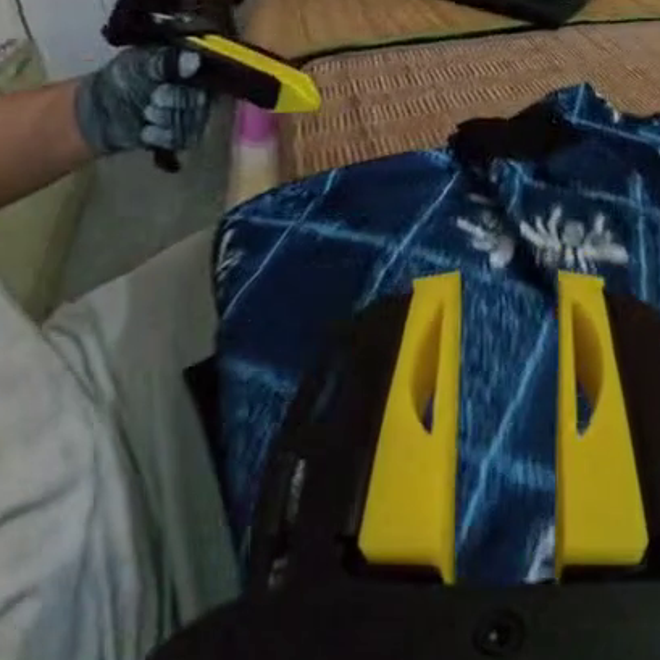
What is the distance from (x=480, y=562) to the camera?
183 mm

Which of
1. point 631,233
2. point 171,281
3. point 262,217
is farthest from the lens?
point 171,281

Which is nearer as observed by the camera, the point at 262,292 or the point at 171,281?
the point at 262,292

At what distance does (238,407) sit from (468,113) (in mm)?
336

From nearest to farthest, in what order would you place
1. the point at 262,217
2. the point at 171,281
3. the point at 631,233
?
1. the point at 631,233
2. the point at 262,217
3. the point at 171,281

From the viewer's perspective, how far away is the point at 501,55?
0.461 meters

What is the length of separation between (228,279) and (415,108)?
0.830 feet

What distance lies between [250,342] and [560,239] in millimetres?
210

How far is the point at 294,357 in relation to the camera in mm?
280

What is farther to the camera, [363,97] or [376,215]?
[363,97]

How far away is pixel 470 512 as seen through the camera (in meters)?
0.196

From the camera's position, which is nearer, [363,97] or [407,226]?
[407,226]

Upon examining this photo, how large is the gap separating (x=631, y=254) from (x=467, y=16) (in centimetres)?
50.0

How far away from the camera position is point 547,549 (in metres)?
0.174

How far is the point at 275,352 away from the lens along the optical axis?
0.286 m

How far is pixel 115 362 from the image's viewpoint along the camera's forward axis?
46.9 centimetres

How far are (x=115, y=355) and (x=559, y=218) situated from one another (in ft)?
1.444

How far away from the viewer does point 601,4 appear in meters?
0.529

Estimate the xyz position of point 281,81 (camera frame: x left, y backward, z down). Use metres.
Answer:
(0.049, -0.334, -0.188)

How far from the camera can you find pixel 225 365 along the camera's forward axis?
296 mm

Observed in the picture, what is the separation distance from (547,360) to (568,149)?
0.194 metres

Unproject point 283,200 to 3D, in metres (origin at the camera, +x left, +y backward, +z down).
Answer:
(0.039, -0.355, -0.098)

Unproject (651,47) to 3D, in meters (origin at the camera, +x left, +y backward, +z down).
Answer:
(-0.402, -0.428, -0.386)
